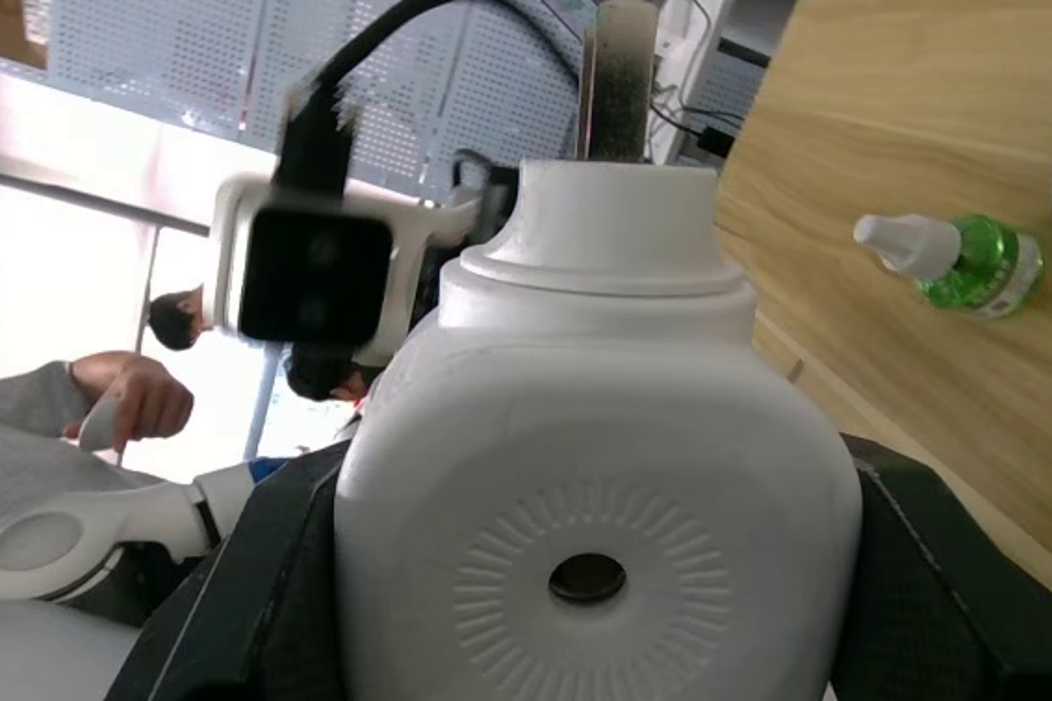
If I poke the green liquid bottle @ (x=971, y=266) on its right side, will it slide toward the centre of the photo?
yes
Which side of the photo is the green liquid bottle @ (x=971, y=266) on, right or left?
right
